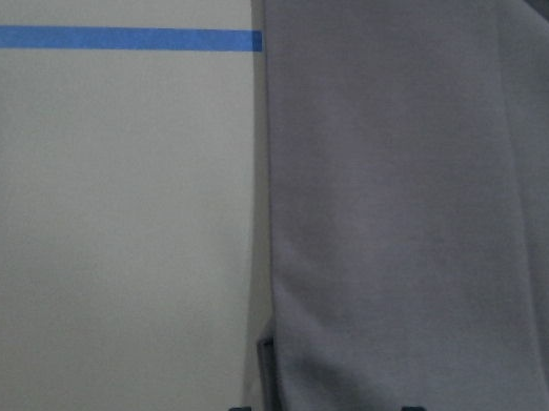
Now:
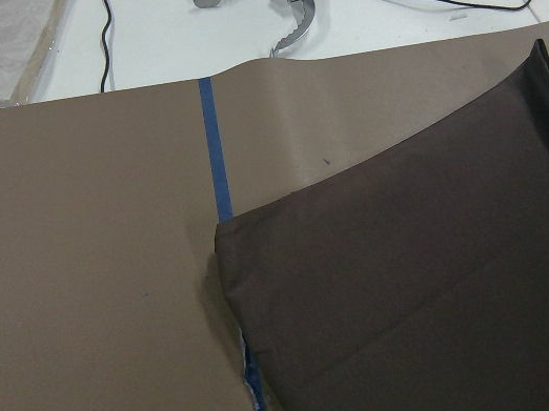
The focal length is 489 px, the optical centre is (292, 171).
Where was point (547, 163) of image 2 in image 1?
out of view
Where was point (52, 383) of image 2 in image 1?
out of view
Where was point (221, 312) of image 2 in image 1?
out of view
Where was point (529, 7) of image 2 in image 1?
out of view
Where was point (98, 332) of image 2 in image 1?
out of view
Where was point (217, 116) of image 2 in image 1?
out of view
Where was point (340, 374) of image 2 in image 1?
out of view
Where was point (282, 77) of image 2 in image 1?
out of view
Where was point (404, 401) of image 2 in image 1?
out of view
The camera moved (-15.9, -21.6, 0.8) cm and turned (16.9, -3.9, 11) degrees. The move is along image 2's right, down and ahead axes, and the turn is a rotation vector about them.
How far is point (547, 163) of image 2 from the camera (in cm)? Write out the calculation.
Same point in image 1: out of view, so can't triangulate
Depth: about 35.9 cm
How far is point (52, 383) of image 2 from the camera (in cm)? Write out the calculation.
Same point in image 1: out of view, so can't triangulate
Depth: about 27.8 cm
